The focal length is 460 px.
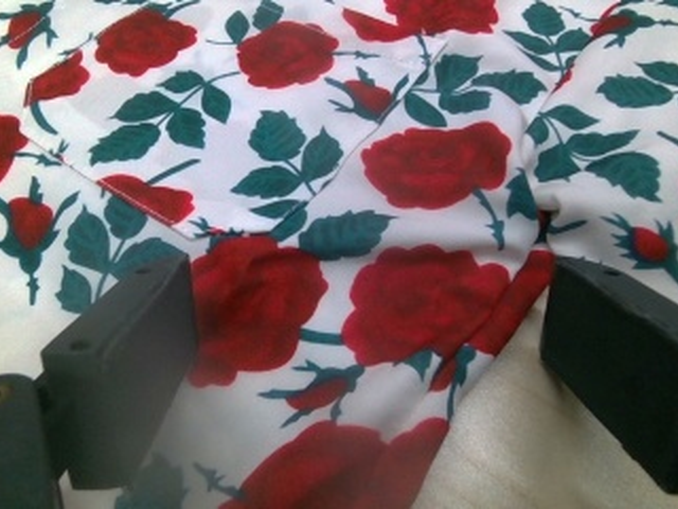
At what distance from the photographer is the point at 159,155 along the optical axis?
0.405 feet

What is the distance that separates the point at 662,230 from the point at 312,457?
0.086 m

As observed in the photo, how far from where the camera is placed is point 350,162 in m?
0.119

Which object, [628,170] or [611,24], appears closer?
[628,170]

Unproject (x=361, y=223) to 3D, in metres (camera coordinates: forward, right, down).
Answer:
(0.108, 0.005, -0.007)

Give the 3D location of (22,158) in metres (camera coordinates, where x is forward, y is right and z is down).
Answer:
(0.124, -0.087, -0.027)

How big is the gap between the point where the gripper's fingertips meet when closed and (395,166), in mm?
30

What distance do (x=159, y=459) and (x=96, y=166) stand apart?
7.9cm

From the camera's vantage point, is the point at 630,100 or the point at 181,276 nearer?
the point at 181,276

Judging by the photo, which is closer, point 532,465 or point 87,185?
point 532,465

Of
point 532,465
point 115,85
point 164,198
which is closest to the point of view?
point 532,465

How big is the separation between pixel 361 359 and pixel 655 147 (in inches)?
3.44

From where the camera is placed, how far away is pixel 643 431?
6.6 cm

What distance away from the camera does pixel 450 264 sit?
102 mm

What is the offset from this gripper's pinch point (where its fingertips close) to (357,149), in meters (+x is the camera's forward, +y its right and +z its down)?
(0.009, -0.001, -0.034)

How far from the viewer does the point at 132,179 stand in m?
0.120

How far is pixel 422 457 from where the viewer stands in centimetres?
8.5

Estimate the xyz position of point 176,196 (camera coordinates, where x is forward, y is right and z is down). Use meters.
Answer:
(0.116, -0.041, -0.015)

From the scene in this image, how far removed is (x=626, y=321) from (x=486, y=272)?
0.035 meters

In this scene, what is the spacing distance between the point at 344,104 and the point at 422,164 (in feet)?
0.106

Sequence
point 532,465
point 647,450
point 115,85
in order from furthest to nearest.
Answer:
point 115,85 → point 532,465 → point 647,450

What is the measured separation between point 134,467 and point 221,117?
96mm

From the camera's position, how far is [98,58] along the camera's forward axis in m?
0.144

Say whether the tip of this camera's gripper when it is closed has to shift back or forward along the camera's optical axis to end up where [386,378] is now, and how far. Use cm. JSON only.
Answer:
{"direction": "back", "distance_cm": 2.1}

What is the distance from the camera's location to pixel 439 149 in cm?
11.7

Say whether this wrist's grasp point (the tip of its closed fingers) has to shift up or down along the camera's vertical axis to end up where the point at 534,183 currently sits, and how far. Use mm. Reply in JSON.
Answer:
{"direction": "up", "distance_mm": 23}

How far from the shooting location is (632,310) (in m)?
0.068
